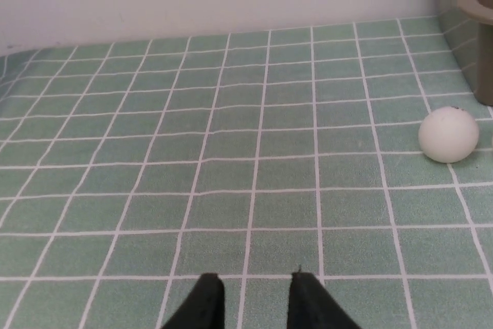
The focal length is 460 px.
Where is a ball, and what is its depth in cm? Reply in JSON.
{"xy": [449, 130], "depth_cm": 32.9}
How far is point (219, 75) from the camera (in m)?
0.482
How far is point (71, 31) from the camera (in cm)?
57.0
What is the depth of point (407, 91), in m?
0.420
